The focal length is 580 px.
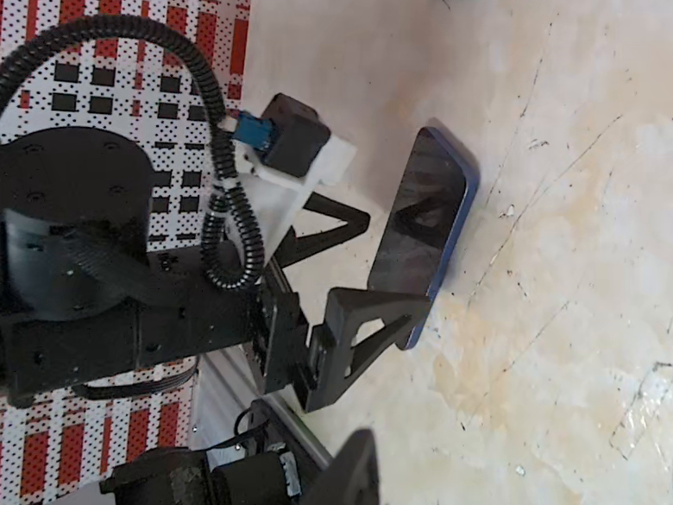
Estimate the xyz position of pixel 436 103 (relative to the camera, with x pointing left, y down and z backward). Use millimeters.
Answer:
(-71, -99, -410)

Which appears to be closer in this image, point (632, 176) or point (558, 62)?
point (632, 176)

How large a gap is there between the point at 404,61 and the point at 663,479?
31.7cm

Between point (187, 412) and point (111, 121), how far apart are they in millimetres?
376

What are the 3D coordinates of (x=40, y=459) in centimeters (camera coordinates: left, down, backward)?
(31.4, 20.9, -85.8)

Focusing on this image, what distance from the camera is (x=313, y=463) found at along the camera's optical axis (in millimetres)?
584

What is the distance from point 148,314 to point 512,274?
19.3 cm

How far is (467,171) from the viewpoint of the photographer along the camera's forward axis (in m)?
0.376

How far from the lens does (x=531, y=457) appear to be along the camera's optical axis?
34.3cm

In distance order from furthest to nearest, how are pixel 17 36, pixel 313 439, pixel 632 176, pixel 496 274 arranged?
pixel 17 36 → pixel 313 439 → pixel 496 274 → pixel 632 176

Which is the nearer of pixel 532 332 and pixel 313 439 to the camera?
pixel 532 332

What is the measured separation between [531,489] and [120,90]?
24.96 inches

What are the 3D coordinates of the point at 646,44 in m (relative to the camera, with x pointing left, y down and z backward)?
(-0.151, -0.094, -0.250)

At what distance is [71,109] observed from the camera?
2.478ft

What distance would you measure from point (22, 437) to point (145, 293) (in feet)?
1.957

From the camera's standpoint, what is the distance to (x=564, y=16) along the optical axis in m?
0.296

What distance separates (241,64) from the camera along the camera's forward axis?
0.818 meters

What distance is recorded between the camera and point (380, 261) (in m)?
0.468

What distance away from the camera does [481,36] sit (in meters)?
0.361

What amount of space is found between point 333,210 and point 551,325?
0.606ft

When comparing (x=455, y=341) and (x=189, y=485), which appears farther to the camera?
(x=189, y=485)

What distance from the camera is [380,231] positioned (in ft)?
1.588

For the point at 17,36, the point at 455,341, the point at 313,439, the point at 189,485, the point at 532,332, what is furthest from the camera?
the point at 17,36
